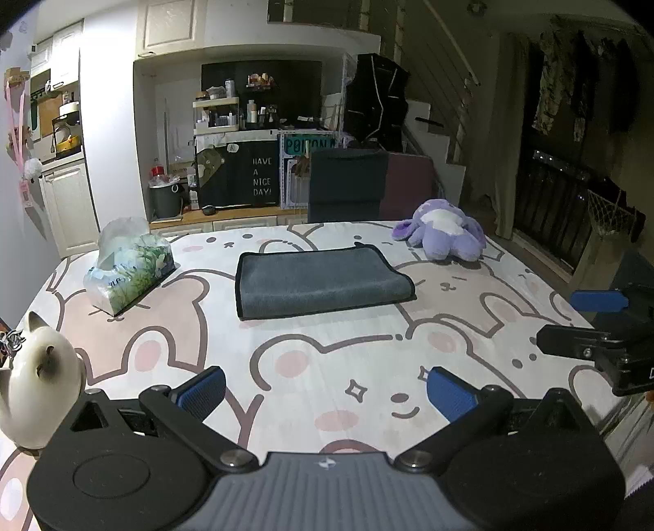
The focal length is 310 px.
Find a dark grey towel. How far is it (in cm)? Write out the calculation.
Location: (276, 284)
Edges: (235, 287), (401, 273)
Span in pixels = √((401 − 235)² + (287 − 273)²) = 167 px
Actual span ≈ 29.9 cm
Depth = focal length × actual span / span in pixels = 310 × 29.9 / 167 = 55.5 cm
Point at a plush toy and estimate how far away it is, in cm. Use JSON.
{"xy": [439, 227], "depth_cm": 65.9}
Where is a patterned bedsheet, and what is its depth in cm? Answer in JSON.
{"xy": [337, 380], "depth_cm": 38.0}
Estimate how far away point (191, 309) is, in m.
0.473
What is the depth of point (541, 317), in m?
0.507
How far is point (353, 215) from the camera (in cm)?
145.6
